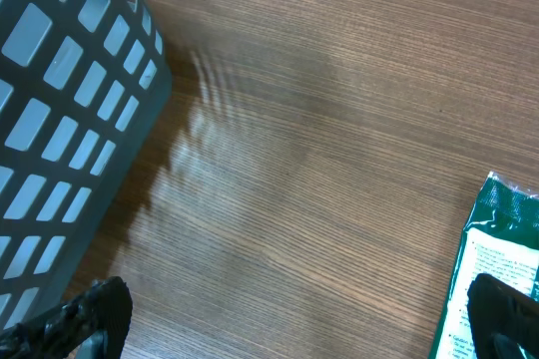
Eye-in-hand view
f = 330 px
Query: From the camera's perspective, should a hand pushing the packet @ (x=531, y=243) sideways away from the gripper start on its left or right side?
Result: left
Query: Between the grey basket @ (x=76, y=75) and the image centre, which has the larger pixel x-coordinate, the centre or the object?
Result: the centre
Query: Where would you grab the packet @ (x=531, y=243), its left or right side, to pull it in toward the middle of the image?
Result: left
